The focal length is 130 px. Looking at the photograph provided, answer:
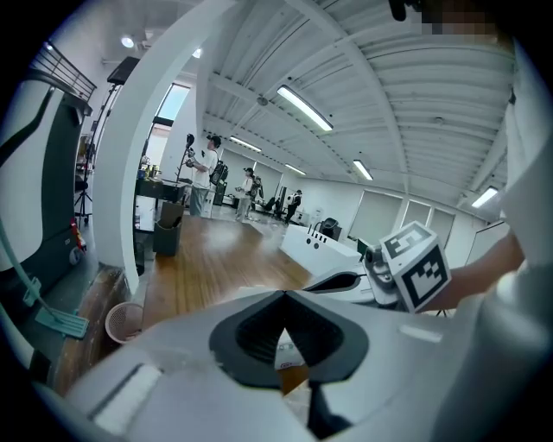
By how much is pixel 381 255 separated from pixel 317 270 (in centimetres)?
219.7

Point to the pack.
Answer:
(287, 353)

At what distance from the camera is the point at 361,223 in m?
4.142

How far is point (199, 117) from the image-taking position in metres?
2.772

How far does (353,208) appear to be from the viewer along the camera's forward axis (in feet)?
13.760

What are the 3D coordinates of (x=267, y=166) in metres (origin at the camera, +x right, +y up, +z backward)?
(-0.464, 2.205, -4.740)

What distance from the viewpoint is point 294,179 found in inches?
201.40

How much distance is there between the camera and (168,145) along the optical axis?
141.80 inches

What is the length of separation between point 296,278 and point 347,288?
37.6 cm

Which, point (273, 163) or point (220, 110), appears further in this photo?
point (273, 163)

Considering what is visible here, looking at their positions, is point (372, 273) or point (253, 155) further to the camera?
point (253, 155)

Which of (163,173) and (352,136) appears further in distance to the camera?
(163,173)

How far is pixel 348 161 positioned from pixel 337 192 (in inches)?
51.64

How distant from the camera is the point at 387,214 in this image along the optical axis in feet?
11.674

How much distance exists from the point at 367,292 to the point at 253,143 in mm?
5037

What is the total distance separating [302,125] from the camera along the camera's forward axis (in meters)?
2.516

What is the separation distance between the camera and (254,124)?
10.288 feet

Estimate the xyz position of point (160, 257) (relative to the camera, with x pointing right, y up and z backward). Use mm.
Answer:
(-376, -108, -320)
